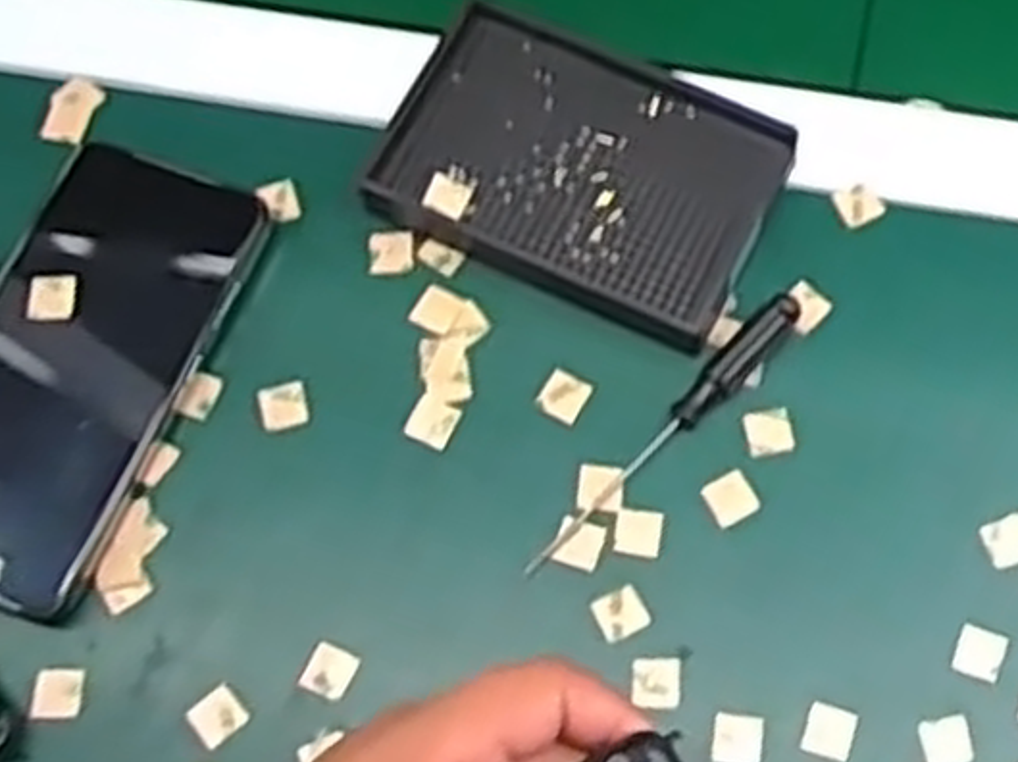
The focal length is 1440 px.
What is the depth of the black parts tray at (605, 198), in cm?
53.4
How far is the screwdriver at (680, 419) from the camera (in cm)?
49.9
